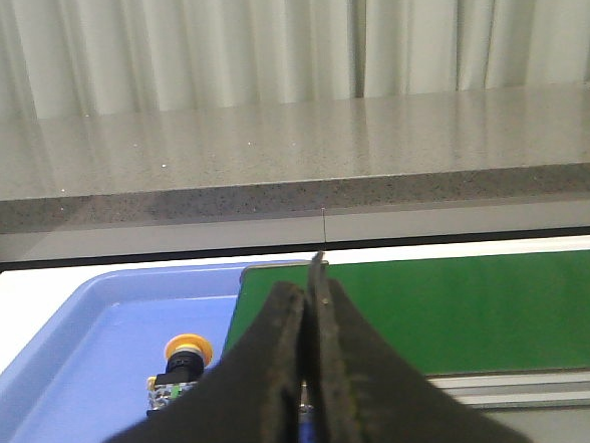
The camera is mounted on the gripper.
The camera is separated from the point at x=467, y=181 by 590 millimeters.
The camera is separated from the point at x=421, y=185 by 594 millimeters.
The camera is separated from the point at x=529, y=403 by 307 millimeters.
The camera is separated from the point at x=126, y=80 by 1192 millimeters.
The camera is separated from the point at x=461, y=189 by 594 millimeters.
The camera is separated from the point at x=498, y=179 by 587 millimeters.
